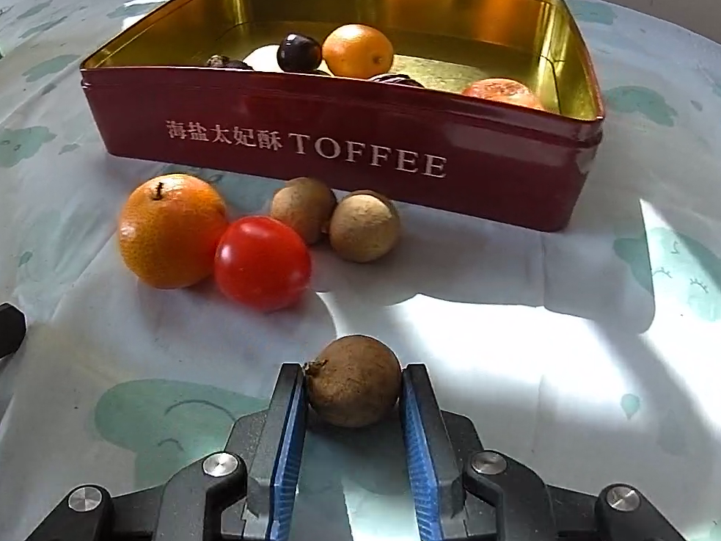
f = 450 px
Q: What's the depth of the tomato at 263,260 in this frame?
A: That's 13cm.
Q: Ignore everything else; how wide is the tomato at 263,260?
A: Looks like 3cm.
